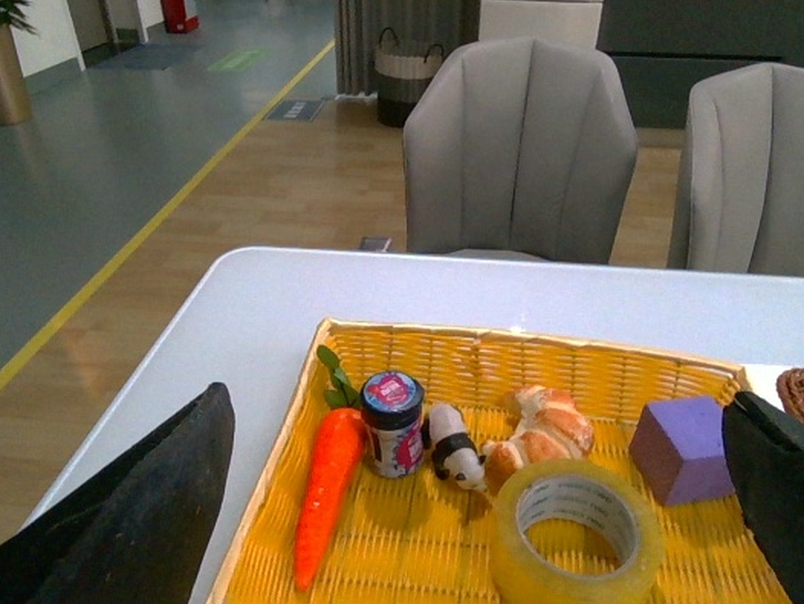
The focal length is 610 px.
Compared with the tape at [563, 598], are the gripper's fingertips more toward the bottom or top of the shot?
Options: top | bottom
top
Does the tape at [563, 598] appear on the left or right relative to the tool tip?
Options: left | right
right
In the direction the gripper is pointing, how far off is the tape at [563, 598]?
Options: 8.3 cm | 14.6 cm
14.6 cm
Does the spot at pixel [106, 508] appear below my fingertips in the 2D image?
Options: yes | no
yes
